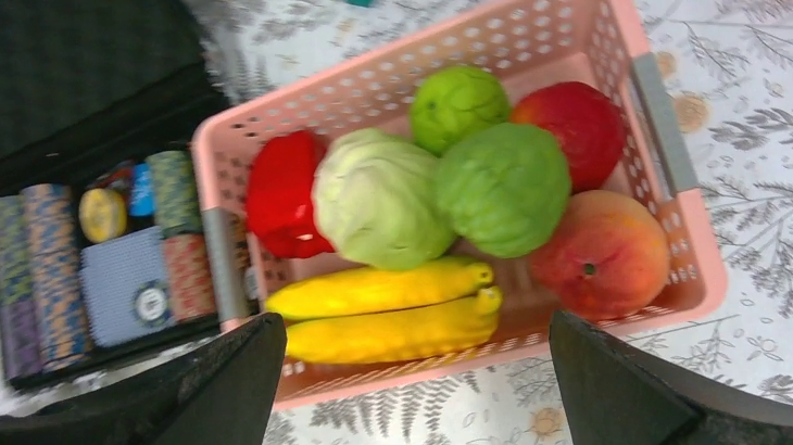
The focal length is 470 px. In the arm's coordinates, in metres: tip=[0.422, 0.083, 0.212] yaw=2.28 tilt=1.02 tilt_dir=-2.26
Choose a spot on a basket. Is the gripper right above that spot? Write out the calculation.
Basket: pixel (543, 42)
Going straight down, the gripper lands at: (489, 323)
Offset right in the picture: about 0.041 m
Offset up in the picture: about 0.193 m
Picture right, in the arm's axes = (cos(yaw), sin(yaw)) = (cos(2.28), sin(2.28)) = (-0.651, 0.759)
Picture up, in the arm's axes = (-sin(yaw), cos(yaw)) = (-0.759, -0.651)
Move = offset right * picture right + offset up * picture up = 0.041 * (-0.651, 0.759) + 0.193 * (-0.759, -0.651) = (-0.173, -0.095) m
New position = tip + move = (0.422, 0.083) + (-0.173, -0.095) = (0.249, -0.012) m
Distance to move = sqrt((-0.173)^2 + (-0.095)^2) = 0.197 m
Lined up (within 0.02 m)? 0.197 >= 0.02, so no
